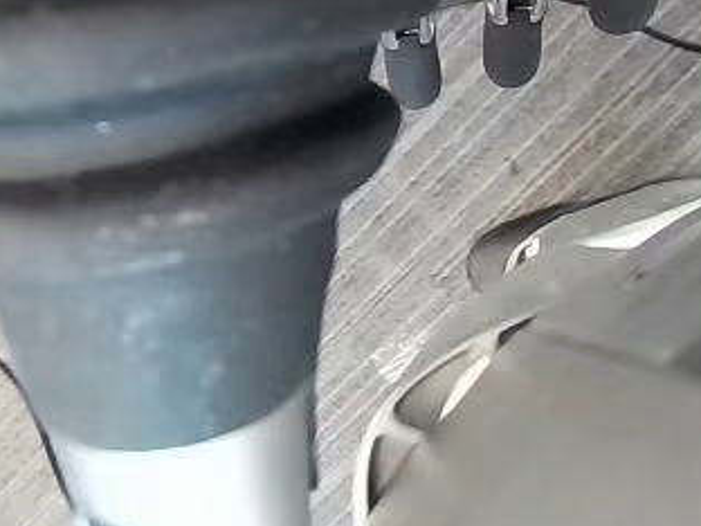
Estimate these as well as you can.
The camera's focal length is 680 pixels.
Question: How far do you reckon point (547, 372) is from point (641, 46) (cm)?
Answer: roughly 57.3 cm

Question: Can you tell how much farther the camera is from point (621, 180) than from point (466, 484) (cm)?
Answer: roughly 51.8 cm

Question: Point (695, 470) and point (641, 46): which is further from the camera?
Answer: point (641, 46)

